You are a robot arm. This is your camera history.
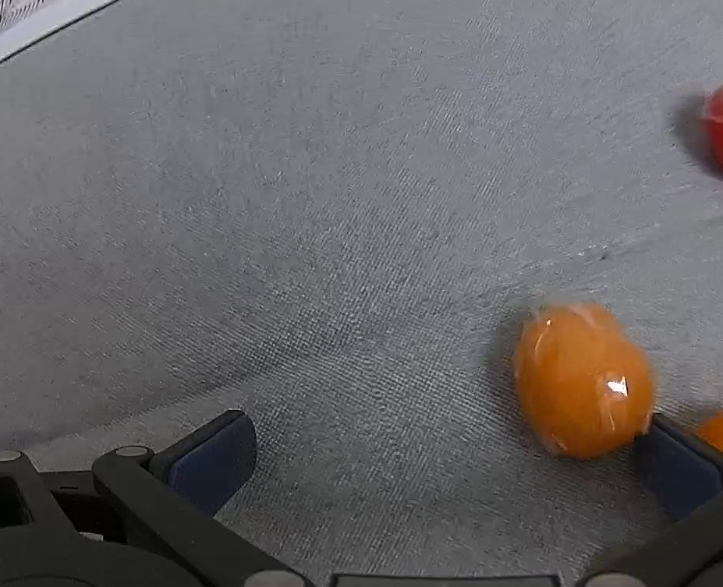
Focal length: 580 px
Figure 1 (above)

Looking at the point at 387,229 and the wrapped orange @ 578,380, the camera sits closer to the wrapped orange @ 578,380.
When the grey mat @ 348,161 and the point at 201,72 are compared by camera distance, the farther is the point at 201,72.
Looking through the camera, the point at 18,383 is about 7.2 inches away.
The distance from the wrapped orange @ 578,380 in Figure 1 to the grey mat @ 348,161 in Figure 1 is 4.1 inches.
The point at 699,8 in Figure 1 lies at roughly 7.5 inches from the camera.
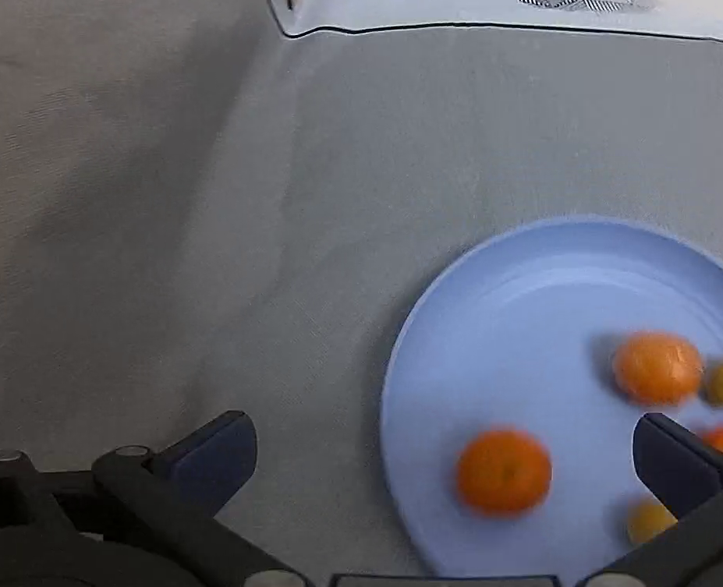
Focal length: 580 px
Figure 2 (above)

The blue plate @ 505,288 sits 10.6 inches from the camera.
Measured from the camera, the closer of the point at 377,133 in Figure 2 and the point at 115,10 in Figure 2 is the point at 115,10 in Figure 2.
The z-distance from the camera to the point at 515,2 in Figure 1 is 8.0 inches.
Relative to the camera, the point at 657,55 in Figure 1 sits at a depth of 7.3 inches.
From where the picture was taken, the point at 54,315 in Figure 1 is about 7.5 inches away.
